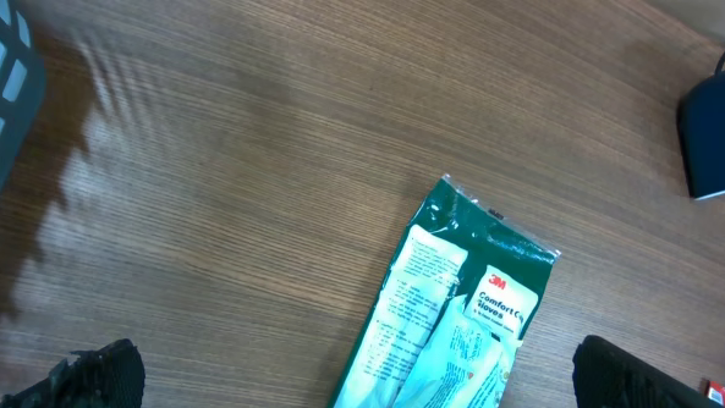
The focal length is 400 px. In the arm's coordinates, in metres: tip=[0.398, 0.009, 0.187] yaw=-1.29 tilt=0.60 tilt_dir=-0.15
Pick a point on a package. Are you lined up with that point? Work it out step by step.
Package: pixel (460, 295)
Spot straight below the gripper: (289, 288)
Offset right in the image ≈ 0.130 m
Offset up in the image ≈ -0.006 m
Image right, in the arm's axes = (cos(yaw), sin(yaw)) = (cos(-1.29), sin(-1.29)) = (0.277, -0.961)
Image up, in the arm's axes = (-sin(yaw), cos(yaw)) = (0.961, 0.277)
Move = offset right × image right + offset up × image up = 0.130 × (0.277, -0.961) + (-0.006) × (0.961, 0.277) = (0.030, -0.127) m
New position = tip + move = (0.398, 0.009) + (0.030, -0.127) = (0.428, -0.118) m
Length of the move = √(0.030² + (-0.127)²) = 0.130 m
Lined up (within 0.02 m)? 0.130 ≥ 0.02, so no
